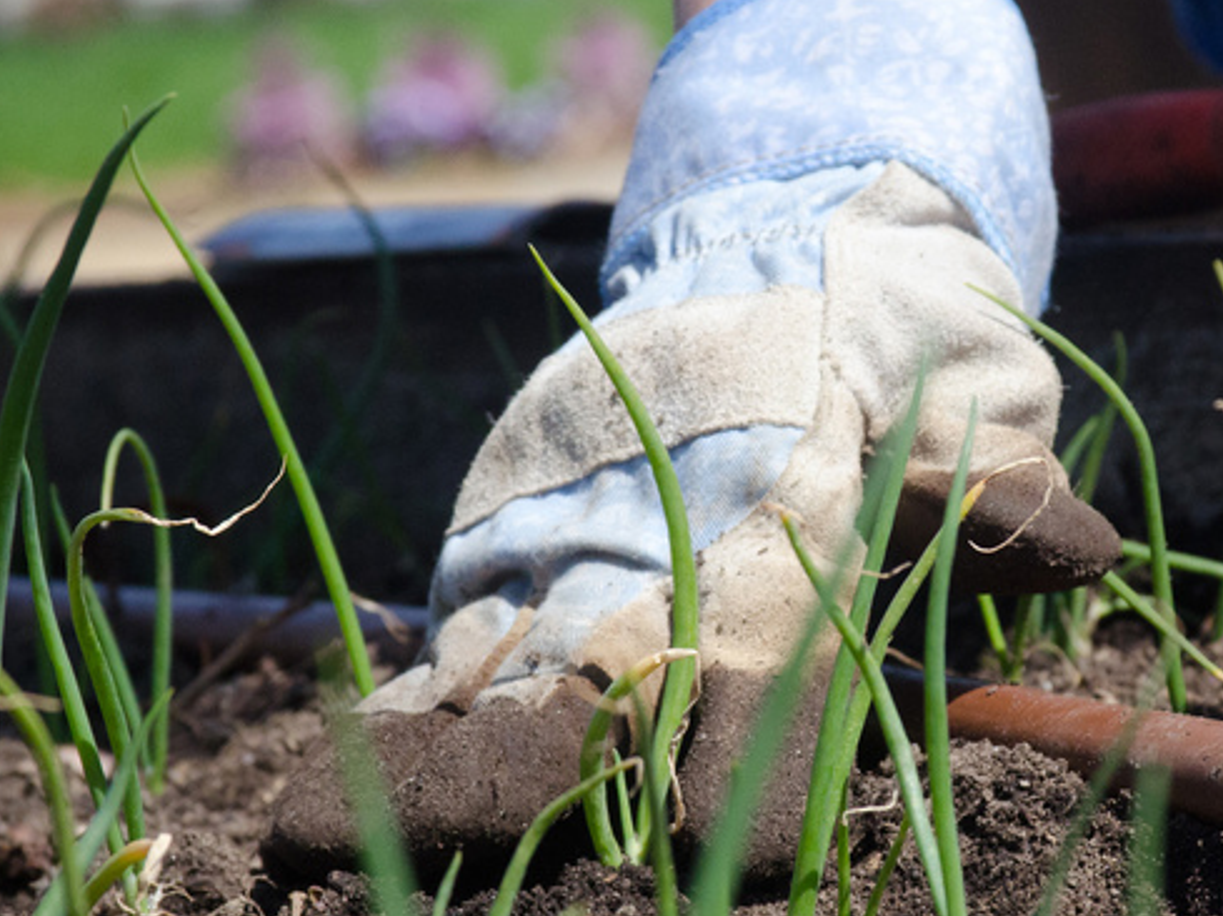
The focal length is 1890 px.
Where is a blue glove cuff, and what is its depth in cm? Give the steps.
Location: (849, 103)
Edge pixels: (639, 118), (1039, 88)
Apparent span = √((1039 − 639)² + (118 − 88)²) = 401 px
Physical span ≈ 9.9 cm
Distance = focal length × physical span / apparent span = 1890 × 9.9 / 401 = 46.7 cm
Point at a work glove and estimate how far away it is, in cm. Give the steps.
Location: (751, 396)
Edge pixels: (443, 849), (1006, 3)
Apparent span = √((1006 − 443)² + (849 − 3)²) = 1016 px
Physical span ≈ 22.4 cm
Distance = focal length × physical span / apparent span = 1890 × 22.4 / 1016 = 41.7 cm
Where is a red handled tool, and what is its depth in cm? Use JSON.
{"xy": [1094, 173], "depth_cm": 56.2}
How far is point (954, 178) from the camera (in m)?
0.45
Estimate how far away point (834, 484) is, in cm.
39.4
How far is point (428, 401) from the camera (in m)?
0.71
